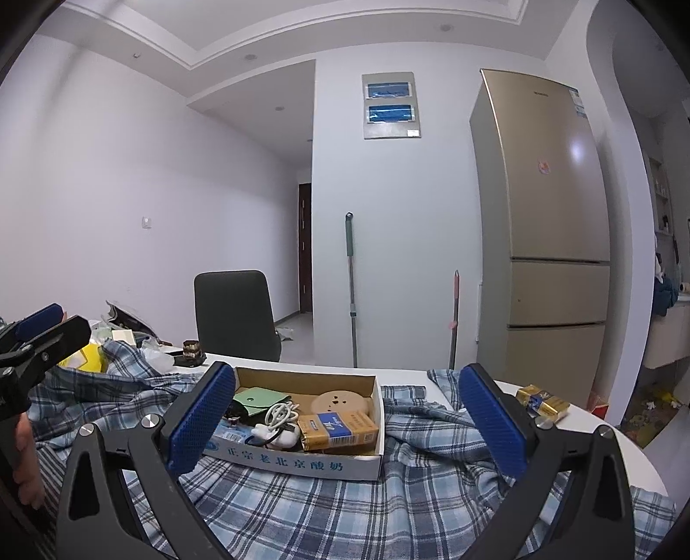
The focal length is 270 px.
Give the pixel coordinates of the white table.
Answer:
[638,466]

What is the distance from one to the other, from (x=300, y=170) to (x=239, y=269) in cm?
227.9

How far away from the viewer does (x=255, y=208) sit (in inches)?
122.06

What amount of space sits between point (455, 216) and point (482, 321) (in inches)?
22.51

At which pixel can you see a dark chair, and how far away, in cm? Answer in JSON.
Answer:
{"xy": [235, 316], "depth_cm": 113.1}

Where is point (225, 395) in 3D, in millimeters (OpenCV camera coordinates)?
(-50, 48, 96)

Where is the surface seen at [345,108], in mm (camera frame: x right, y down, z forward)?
(6, -1057, 1406)

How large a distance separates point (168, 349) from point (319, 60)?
195.1cm

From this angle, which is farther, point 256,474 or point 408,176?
point 408,176

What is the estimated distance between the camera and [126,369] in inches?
13.02

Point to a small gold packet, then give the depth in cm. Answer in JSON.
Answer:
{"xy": [541, 400], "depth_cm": 28.2}

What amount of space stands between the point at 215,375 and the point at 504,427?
0.360 feet

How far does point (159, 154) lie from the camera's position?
1.582 metres

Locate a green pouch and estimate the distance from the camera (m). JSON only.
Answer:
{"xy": [258, 399], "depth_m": 0.346}

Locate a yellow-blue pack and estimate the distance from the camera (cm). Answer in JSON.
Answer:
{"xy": [339, 429], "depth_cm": 25.9}

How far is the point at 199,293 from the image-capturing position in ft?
3.533

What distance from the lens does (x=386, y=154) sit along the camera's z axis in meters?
1.379

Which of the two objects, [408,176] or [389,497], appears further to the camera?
[408,176]

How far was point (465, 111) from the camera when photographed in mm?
1229

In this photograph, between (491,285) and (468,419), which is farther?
(491,285)

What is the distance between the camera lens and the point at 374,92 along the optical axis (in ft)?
4.420

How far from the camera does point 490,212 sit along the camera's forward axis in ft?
3.528
